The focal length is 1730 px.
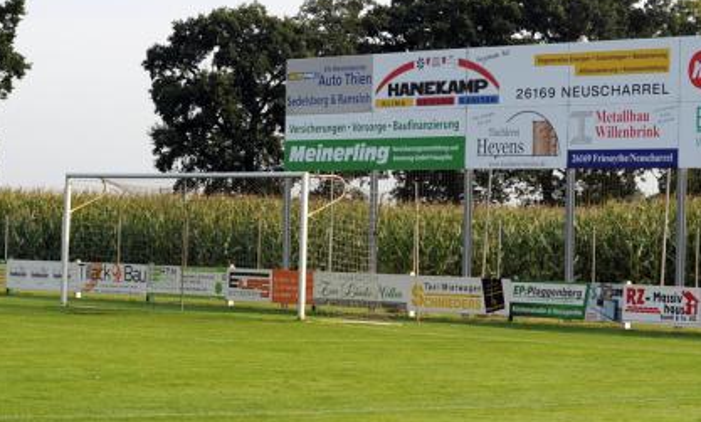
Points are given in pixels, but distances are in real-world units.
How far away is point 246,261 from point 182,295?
15206mm

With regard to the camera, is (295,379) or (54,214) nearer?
(295,379)

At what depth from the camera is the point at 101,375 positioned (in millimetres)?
22725

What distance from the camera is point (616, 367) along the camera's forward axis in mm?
27094

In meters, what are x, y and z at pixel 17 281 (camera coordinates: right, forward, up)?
(-10.67, 55.53, -2.26)

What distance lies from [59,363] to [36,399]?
18.9ft

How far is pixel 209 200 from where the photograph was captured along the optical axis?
63476mm

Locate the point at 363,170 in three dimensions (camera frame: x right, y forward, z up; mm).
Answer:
(373, 47899, 1118)

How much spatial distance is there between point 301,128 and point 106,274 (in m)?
8.06

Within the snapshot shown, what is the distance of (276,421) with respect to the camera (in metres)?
17.4

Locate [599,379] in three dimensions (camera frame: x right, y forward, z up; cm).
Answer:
(352, 2441, -238)

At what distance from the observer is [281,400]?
64.8 ft

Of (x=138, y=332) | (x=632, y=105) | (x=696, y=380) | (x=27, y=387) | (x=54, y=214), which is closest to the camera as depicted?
(x=27, y=387)

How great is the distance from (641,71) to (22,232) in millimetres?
34810

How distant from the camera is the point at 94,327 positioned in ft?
119

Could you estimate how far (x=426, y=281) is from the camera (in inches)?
1753

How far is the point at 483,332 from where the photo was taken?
38.6m

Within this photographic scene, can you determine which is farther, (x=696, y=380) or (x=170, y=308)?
(x=170, y=308)

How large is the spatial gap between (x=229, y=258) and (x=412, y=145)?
16527 millimetres

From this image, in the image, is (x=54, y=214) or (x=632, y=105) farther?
(x=54, y=214)

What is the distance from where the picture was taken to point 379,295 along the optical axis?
148 feet

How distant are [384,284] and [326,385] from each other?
23054 millimetres

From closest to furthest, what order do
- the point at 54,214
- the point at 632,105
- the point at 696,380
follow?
1. the point at 696,380
2. the point at 632,105
3. the point at 54,214
